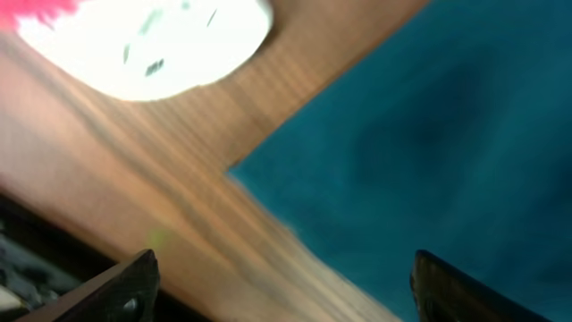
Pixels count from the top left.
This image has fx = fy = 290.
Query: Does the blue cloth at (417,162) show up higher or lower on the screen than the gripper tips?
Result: higher
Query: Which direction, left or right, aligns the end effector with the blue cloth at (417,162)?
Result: right
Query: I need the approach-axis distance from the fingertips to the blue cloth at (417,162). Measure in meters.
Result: 0.062
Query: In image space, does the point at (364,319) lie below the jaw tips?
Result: yes
